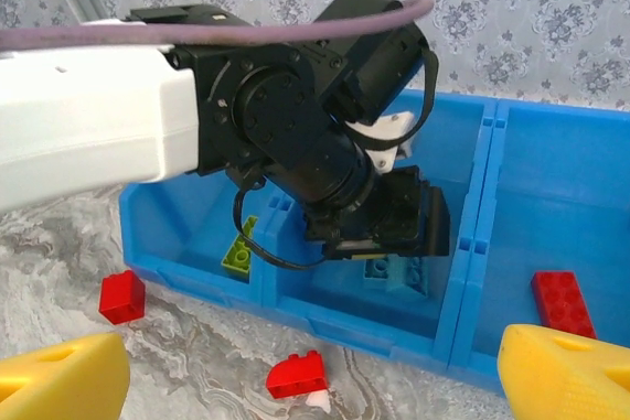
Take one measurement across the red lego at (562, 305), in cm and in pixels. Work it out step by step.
Real size ≈ 3.6 cm
Edges: (539, 314), (582, 299)
Size in pixels = √((582 - 539)² + (314 - 299)²) = 46 px
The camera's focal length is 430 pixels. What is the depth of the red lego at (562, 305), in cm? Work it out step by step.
Distance from the camera = focal length · real size / size in pixels = 430 · 3.6 / 46 = 33.7 cm
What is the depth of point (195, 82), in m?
0.170
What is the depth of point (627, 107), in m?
0.534
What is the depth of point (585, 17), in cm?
47.9
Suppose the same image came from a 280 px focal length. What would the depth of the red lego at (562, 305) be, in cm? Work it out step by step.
Distance from the camera = focal length · real size / size in pixels = 280 · 3.6 / 46 = 21.9 cm
